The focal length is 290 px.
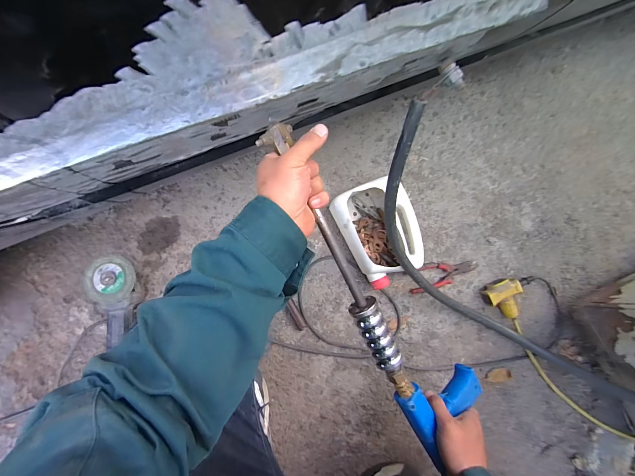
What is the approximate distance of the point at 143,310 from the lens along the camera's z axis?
0.269m

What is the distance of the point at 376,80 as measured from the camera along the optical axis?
373 mm

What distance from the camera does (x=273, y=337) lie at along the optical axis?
68.8cm

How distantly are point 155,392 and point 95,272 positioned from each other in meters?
0.484

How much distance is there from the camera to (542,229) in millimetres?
758

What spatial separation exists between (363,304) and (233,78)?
30.9 cm

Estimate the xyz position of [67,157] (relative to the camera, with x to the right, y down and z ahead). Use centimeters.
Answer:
(-23.2, -7.5, 27.3)

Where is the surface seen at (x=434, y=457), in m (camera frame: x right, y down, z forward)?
(0.183, 0.343, 0.457)

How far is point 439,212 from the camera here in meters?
0.755

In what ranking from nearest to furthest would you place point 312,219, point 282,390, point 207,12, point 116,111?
point 207,12 < point 116,111 < point 312,219 < point 282,390

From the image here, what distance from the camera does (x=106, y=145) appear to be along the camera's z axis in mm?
279

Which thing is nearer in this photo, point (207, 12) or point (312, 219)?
point (207, 12)

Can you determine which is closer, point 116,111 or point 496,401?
point 116,111

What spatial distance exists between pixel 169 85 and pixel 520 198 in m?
0.835

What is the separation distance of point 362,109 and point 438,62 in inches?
15.65

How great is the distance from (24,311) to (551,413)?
124.4 cm

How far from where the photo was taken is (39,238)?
26.99 inches

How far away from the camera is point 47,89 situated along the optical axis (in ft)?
0.694

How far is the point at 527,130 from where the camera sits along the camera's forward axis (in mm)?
809

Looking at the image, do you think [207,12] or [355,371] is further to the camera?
[355,371]

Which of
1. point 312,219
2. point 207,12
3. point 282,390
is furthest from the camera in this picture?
point 282,390

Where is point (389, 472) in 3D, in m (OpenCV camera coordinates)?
(0.153, 0.502, 0.626)

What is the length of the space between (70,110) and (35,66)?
0.044 m
